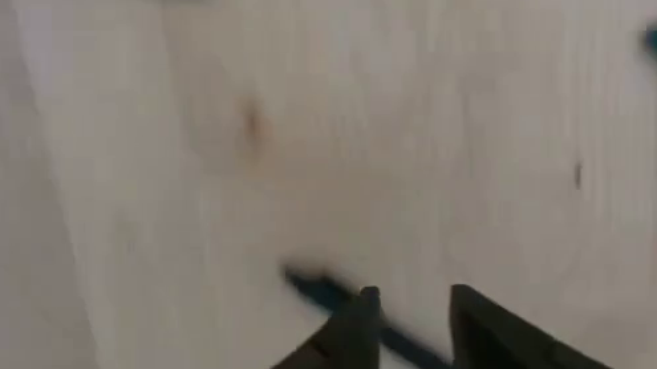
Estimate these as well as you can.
How far must the jaws travel forward to reach the level of the dark stick @ (331,296)? (in cm) Round it. Just the number.
5
